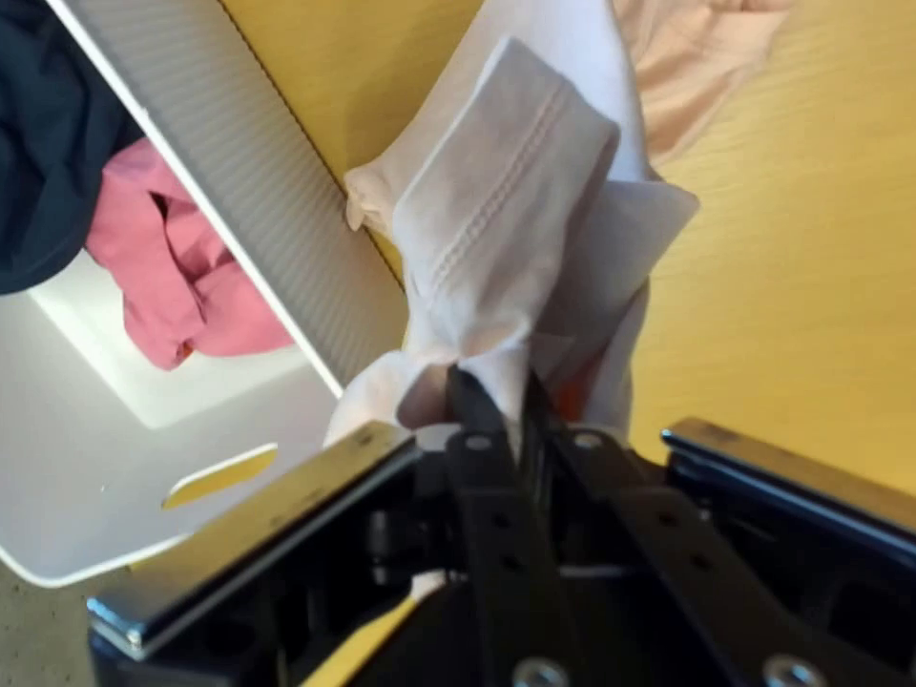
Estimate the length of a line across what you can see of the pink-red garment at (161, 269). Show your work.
Actual size: about 13.5 cm
Endpoints: (101, 186), (225, 356)
Size in the image = sqrt((225 - 101)^2 + (356 - 186)^2) = 210 px
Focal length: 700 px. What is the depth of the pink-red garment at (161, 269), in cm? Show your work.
Depth = focal length * actual size / size in the image = 700 * 13.5 / 210 = 45.0 cm
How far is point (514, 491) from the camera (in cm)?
10.7
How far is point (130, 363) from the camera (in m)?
0.570
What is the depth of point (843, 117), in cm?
36.4
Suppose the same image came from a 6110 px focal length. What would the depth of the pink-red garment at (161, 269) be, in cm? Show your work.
Depth = focal length * actual size / size in the image = 6110 * 13.5 / 210 = 392.8 cm
